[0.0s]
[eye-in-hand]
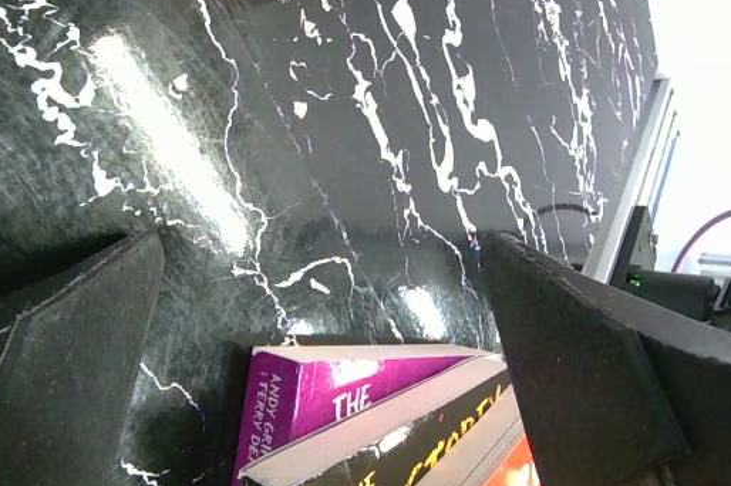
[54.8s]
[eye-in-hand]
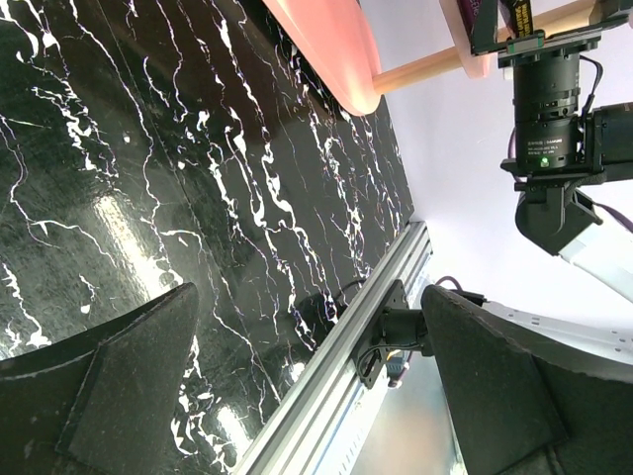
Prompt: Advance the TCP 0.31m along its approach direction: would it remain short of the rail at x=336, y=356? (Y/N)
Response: N.

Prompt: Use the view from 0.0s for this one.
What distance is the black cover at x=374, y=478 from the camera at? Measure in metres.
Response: Approximately 0.159m.

